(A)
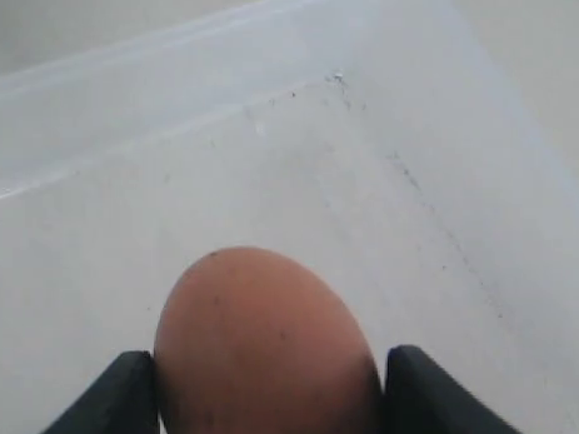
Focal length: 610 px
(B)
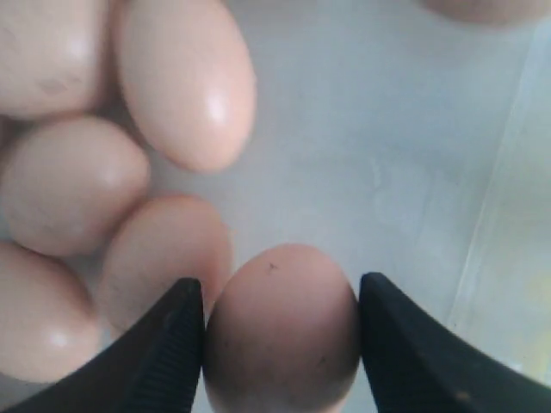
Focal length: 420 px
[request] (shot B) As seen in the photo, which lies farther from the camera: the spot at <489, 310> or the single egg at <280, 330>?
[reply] The spot at <489, 310>
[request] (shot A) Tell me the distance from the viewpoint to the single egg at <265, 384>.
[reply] 0.101m
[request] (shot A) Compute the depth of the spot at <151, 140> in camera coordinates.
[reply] 0.225m
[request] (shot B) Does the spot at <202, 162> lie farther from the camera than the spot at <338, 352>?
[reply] Yep
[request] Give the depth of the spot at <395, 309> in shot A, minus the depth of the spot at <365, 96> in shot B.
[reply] 0.062m
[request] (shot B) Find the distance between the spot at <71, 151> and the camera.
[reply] 0.136m
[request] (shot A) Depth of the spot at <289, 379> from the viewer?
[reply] 0.102m
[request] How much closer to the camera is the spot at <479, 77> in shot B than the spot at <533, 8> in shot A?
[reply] 0.147m
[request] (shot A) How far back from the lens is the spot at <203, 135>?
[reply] 0.232m
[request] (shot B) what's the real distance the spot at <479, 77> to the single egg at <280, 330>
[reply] 0.132m
